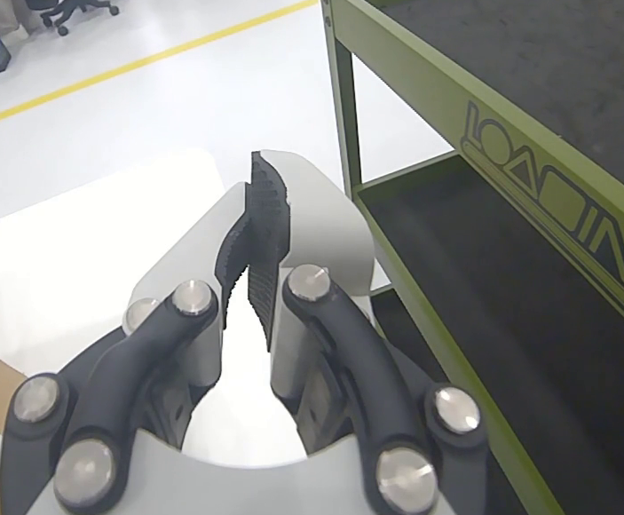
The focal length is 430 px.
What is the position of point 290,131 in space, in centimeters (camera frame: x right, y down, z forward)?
(-8.9, -42.1, 144.4)

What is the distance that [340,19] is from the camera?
40.0cm

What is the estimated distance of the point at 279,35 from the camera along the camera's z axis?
5.994ft

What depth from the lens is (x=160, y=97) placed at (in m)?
1.652

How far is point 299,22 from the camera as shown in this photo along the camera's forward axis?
6.165ft

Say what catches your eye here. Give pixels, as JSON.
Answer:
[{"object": "green cart", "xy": [574, 231]}]

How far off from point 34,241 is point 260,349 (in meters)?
0.305

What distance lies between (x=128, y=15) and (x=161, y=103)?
3.476 ft

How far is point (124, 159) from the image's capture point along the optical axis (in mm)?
1449

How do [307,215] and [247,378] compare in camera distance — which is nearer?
[307,215]

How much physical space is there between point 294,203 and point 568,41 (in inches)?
15.05

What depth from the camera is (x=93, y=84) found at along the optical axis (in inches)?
70.11

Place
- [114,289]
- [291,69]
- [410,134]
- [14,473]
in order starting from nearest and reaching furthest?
[14,473]
[114,289]
[410,134]
[291,69]

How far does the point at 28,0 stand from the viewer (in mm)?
2190

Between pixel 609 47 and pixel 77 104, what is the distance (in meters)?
1.939

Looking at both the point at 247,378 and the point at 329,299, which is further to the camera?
the point at 247,378

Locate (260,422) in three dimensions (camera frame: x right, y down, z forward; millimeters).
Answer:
(-42, 124, 333)

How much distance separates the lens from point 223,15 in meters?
2.016
